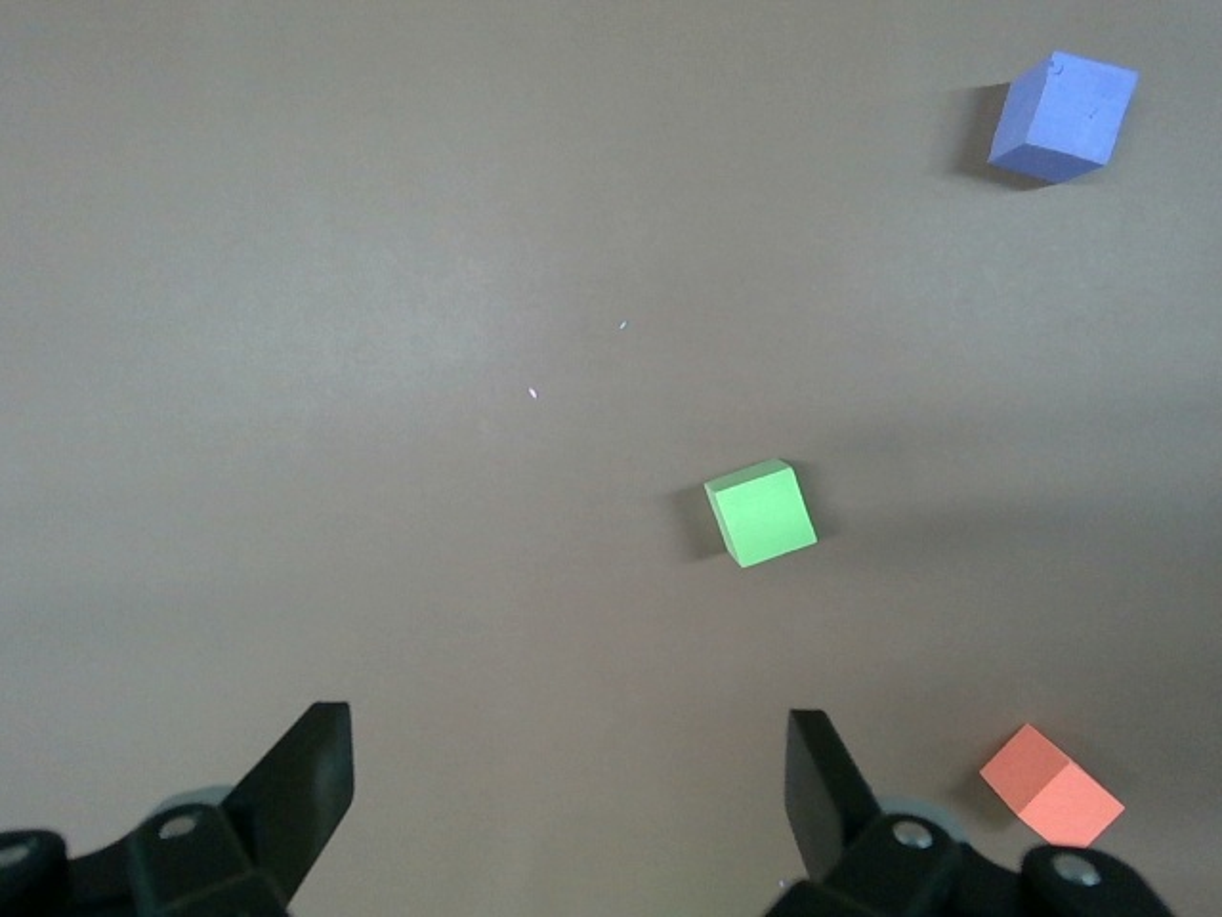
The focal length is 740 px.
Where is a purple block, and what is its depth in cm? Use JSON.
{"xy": [1062, 117], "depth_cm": 50.0}
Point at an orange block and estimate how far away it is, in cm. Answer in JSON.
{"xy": [1051, 788], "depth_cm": 56.8}
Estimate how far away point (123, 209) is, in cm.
57.8
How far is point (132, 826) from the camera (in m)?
0.656
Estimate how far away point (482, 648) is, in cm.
62.5
